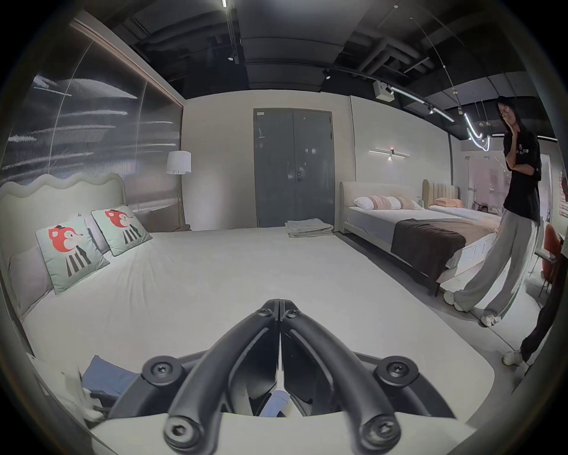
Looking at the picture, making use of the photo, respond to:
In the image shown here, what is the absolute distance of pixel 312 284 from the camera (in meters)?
0.540

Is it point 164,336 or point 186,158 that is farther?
point 186,158

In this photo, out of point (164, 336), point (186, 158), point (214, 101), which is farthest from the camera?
point (214, 101)

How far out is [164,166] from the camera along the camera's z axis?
2062 mm

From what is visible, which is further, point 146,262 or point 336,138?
point 336,138

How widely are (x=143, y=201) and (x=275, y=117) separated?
2.490 m

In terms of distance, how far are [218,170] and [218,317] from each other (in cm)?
278.7

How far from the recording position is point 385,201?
2.516 meters

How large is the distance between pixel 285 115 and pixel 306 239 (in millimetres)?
2597

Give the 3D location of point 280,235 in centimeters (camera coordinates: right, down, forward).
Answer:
(-2.4, 4.9, 112.4)

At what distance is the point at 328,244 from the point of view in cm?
92.1

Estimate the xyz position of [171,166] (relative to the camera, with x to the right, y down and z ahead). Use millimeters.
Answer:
(-1522, -838, 1849)

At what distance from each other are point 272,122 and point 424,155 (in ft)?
12.172

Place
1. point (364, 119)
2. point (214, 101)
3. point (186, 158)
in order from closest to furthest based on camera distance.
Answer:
point (186, 158)
point (214, 101)
point (364, 119)

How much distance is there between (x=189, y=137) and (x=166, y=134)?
1.692ft

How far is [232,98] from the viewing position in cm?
239.9

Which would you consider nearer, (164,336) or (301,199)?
(164,336)

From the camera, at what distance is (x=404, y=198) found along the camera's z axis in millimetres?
2698

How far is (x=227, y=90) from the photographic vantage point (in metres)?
2.349

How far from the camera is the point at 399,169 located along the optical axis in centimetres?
297.3

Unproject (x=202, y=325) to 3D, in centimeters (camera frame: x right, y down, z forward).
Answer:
(-20.5, 24.4, 34.8)

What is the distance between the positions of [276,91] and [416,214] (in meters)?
3.123

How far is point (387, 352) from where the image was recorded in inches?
9.76
